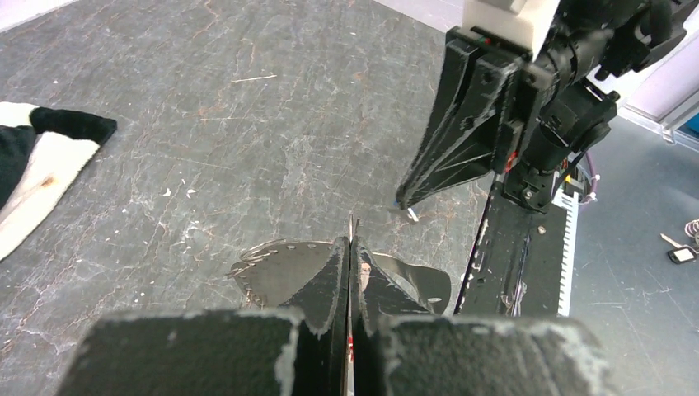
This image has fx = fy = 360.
From where this photo was taken, how far away is the spot at (540, 149)? Tell me briefly.

Estimated at 51 centimetres.

Looking at this photo, what's the depth of the spot at (75, 35)? Tell me briefly.

Approximately 51 centimetres.

Which has the larger depth value, the spot at (156, 93) or the spot at (103, 169)? Answer in a sentence.

That's the spot at (156, 93).

Tell me the distance between the spot at (156, 93) and the spot at (44, 367). Tell me briefly.

34 centimetres

Distance of the spot at (44, 367) from the lens? Tell me briefly.

29 centimetres or so.

Which has more distance from the camera: the spot at (222, 82) or the spot at (621, 141)? Tell me briefly.

Probably the spot at (621, 141).

If you stretched a string from the spot at (222, 82) straight to the spot at (75, 35), how long would it be? Tell me briefly.

About 22 centimetres, straight-line.

